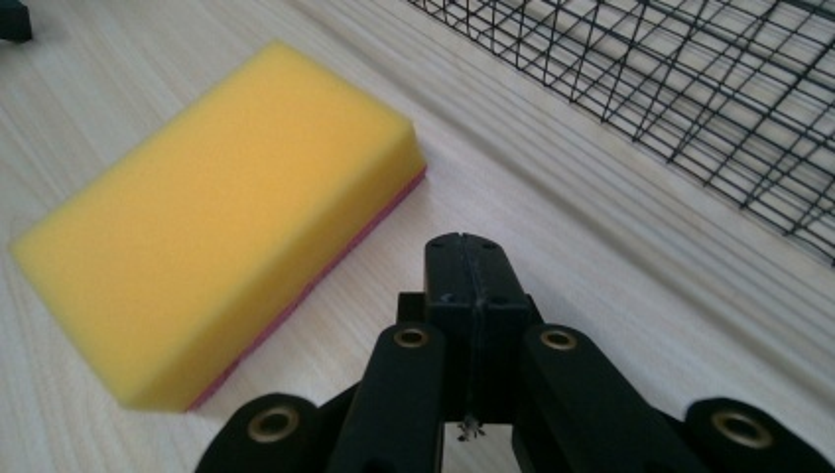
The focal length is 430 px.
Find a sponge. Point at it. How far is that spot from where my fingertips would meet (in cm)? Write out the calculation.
Where the fingertips would meet: at (450, 261), depth ≈ 11.2 cm
Sponge: at (184, 251), depth ≈ 11.9 cm
Forward = object depth - fingertip depth = 11.9 - 11.2 = 0.7 cm
Right of the fingertips ≈ -7.4 cm
Down from the fingertips ≈ -0.2 cm
Distance = √(forward² + right² + down²) = √(0.7² + (-7.4)² + (-0.2)²) = 7.4 cm
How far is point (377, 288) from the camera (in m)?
0.139
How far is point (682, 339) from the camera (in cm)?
12.0
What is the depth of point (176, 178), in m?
0.130
